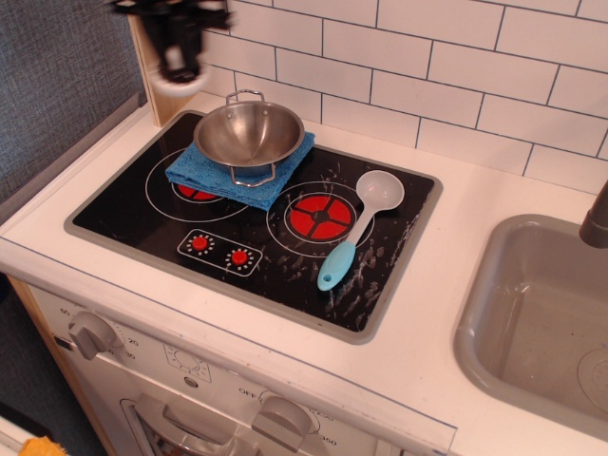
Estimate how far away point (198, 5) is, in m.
0.434
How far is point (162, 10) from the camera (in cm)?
43.5
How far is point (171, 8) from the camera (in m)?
0.434
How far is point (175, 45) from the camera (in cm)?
47.8
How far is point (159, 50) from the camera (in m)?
0.459
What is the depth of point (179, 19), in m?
0.424
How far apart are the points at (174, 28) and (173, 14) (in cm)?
1.0
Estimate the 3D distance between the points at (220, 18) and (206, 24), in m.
0.014
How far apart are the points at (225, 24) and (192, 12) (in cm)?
2.7
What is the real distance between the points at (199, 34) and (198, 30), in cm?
0.4
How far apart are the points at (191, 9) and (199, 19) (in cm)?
0.8
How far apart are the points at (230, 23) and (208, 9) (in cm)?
1.9
